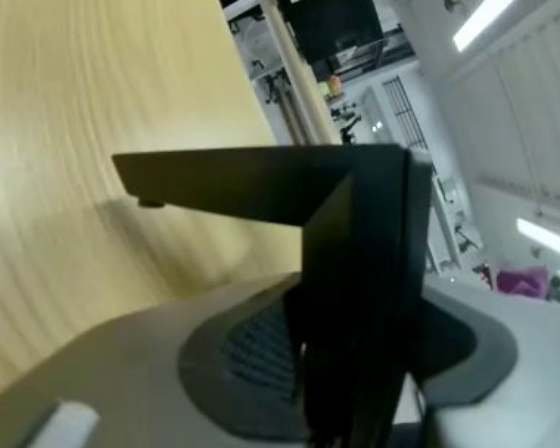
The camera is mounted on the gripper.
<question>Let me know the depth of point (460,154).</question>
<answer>It's about 2.761 m away.</answer>
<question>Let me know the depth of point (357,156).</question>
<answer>It's about 0.065 m away.</answer>
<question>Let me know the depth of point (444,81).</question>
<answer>It's about 2.310 m away.</answer>
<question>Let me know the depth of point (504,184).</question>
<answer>It's about 2.085 m away.</answer>
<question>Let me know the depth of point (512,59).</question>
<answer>It's about 0.990 m away.</answer>
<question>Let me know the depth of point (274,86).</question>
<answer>It's about 2.634 m away.</answer>
